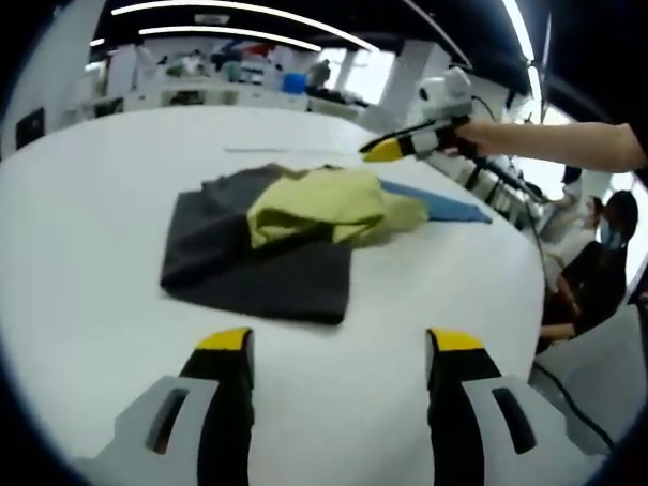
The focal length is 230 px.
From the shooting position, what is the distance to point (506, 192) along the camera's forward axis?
152.6 centimetres

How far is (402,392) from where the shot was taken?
134mm

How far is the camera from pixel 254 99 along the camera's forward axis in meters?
1.86

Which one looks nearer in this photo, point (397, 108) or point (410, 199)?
point (410, 199)

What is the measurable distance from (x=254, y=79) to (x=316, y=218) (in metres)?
5.77

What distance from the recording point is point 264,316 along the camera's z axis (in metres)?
0.16

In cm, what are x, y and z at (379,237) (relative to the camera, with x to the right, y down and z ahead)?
(7.1, -0.7, 28.6)

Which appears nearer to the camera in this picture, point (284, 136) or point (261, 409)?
point (261, 409)

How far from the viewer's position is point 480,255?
0.33 metres

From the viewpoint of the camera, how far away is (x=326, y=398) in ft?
0.40

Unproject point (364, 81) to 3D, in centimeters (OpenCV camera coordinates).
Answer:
(89.8, -376.9, 430.1)

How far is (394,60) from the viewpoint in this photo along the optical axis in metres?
3.55

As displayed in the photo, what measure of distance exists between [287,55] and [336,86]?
1.57 m

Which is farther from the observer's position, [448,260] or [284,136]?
[284,136]

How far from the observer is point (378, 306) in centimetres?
19.6

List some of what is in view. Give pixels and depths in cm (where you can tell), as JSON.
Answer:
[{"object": "blue sheet", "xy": [441, 203], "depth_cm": 45.7}, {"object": "dark grey template", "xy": [259, 264], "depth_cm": 19.5}, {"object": "white table", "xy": [83, 305]}]

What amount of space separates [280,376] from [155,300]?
11.1 centimetres

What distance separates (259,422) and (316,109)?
283.1 centimetres
